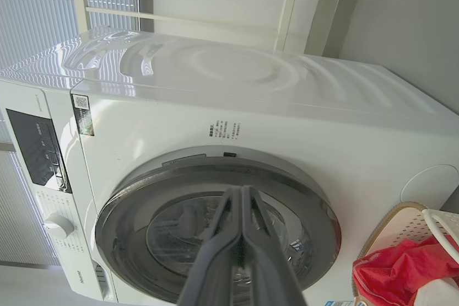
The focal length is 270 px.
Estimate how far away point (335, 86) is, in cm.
57.7
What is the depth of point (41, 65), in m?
0.449
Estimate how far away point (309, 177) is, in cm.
46.2
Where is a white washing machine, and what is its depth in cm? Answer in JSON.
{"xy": [156, 118], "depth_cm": 41.0}
